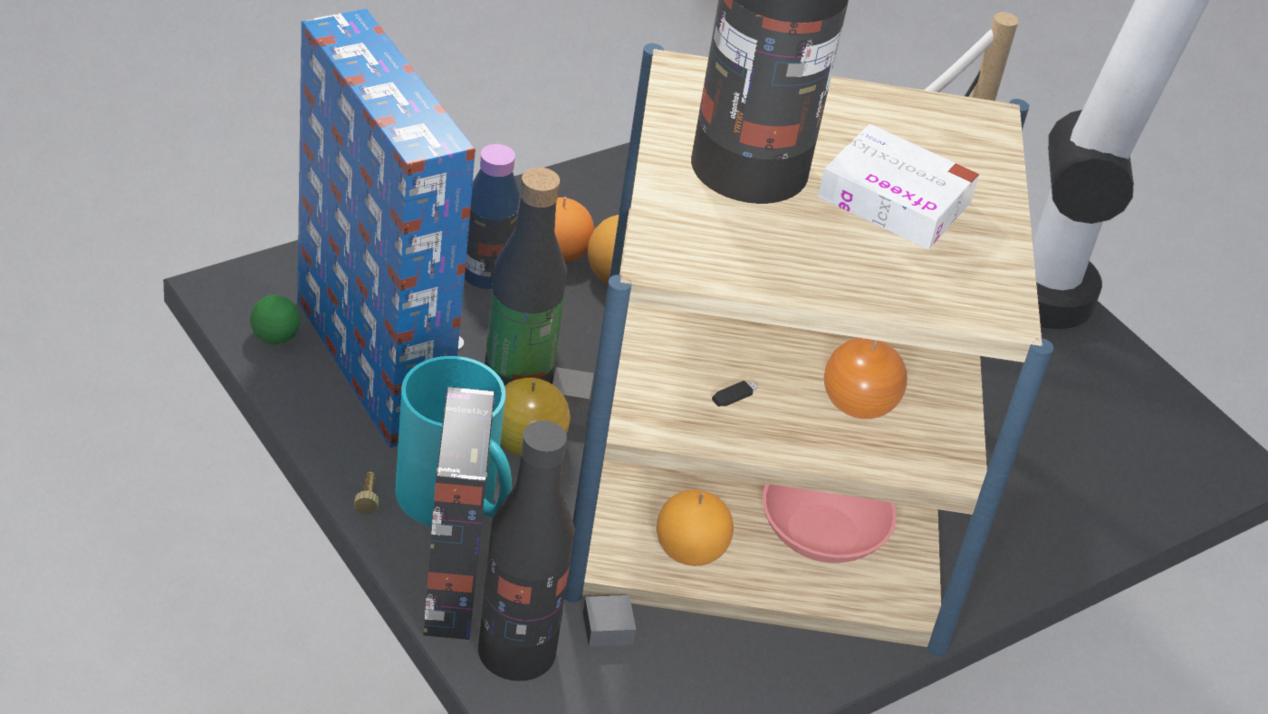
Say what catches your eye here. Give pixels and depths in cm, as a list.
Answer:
- box [898, 186]: 146.1 cm
- block [575, 392]: 172.8 cm

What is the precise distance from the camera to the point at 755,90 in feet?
4.615

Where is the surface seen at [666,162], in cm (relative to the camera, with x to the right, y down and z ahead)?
(2.4, -14.2, 149.4)

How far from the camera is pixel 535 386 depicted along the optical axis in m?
1.685

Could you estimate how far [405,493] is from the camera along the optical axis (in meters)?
1.634

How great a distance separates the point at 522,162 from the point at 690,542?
156.2 cm

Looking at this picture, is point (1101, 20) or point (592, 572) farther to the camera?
point (1101, 20)

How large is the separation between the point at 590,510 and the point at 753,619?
0.173 metres

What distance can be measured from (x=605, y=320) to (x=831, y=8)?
26.1 cm

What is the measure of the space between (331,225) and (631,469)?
1.051ft

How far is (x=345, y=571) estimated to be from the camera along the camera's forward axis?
2.435m

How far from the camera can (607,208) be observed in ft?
6.466

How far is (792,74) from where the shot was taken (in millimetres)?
1397

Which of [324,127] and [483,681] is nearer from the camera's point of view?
[483,681]

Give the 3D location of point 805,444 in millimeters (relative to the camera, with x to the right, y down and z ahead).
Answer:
(128, 65, 1516)

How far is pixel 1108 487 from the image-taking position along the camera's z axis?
1770 mm

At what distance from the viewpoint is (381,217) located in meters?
1.574

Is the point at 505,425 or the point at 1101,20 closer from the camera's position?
the point at 505,425
